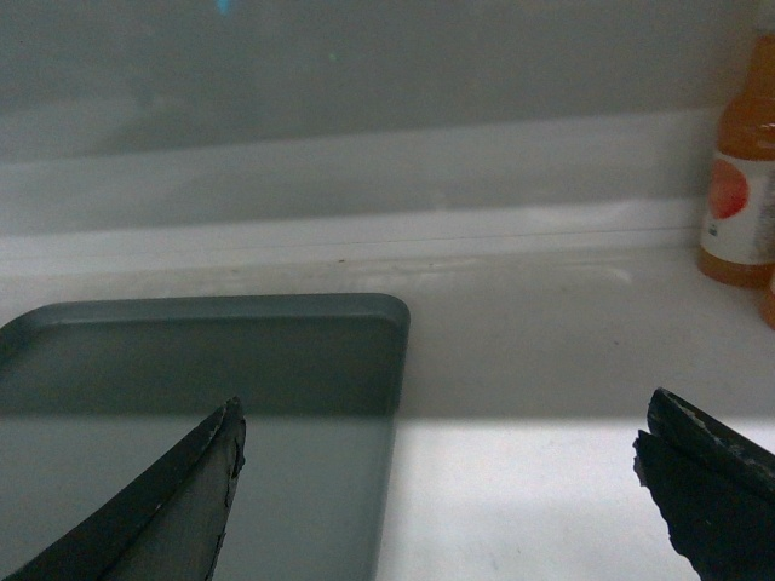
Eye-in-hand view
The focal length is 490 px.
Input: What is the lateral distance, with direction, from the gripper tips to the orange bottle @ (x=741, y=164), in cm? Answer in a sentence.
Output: For the fingers to line up with the orange bottle @ (x=741, y=164), the hand should shift 22.5 centimeters right.
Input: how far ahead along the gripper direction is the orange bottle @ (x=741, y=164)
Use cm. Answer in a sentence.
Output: Counting only the direction the gripper points, the orange bottle @ (x=741, y=164) is ahead of the jaw tips by 26.1 centimeters.
